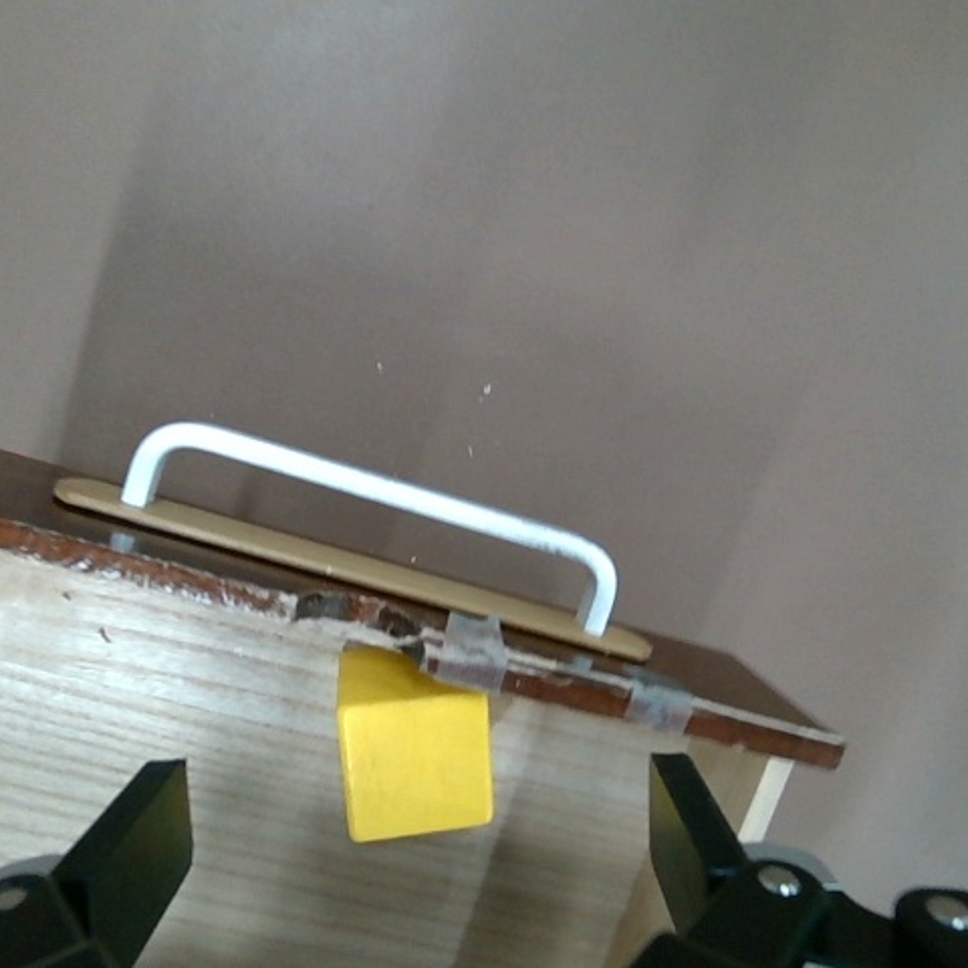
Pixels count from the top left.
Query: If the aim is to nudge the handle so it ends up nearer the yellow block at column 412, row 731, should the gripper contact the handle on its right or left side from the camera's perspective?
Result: left
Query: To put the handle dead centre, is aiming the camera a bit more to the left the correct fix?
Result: yes
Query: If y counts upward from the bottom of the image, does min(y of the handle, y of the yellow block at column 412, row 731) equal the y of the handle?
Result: no
